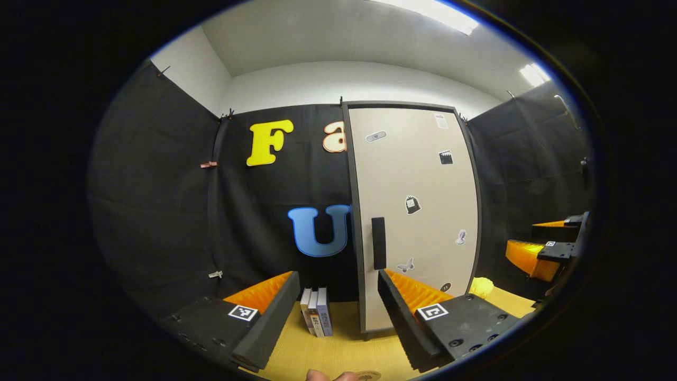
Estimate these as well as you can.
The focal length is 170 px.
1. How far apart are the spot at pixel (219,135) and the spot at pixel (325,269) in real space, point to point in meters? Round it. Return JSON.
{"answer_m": 1.13}
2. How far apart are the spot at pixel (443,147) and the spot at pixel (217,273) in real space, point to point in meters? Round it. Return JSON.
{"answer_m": 1.21}
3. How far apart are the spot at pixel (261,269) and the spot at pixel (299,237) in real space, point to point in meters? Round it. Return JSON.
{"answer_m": 0.32}
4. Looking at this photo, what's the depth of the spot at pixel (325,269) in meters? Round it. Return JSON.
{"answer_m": 0.80}
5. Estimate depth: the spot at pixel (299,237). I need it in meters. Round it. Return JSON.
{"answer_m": 0.81}
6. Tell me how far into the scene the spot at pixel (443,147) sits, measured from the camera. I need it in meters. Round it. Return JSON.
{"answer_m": 0.40}
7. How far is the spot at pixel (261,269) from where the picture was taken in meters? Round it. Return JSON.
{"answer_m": 0.78}
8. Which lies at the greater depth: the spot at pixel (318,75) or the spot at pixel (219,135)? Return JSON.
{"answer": "spot at pixel (318,75)"}
